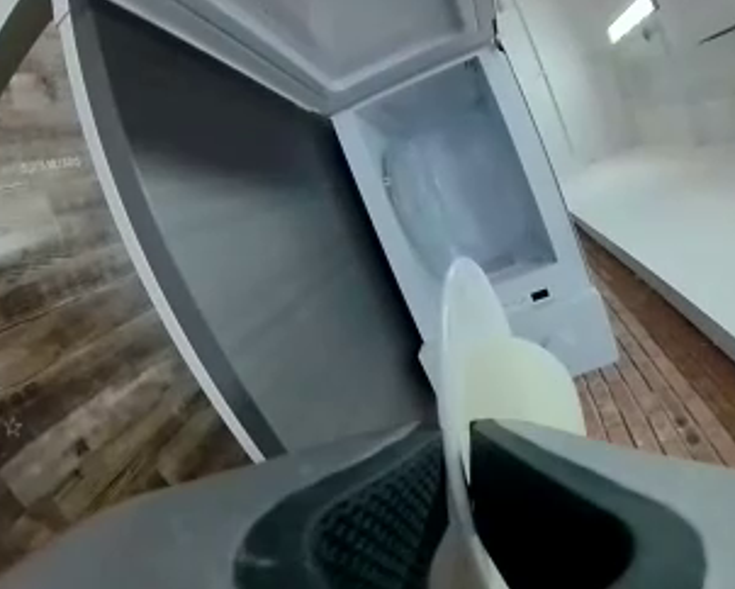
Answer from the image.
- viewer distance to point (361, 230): 18.9 inches.
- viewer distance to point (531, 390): 5.7 inches.
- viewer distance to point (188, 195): 9.6 inches.
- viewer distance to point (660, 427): 30.7 inches.
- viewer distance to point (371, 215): 18.8 inches.
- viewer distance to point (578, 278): 16.1 inches.
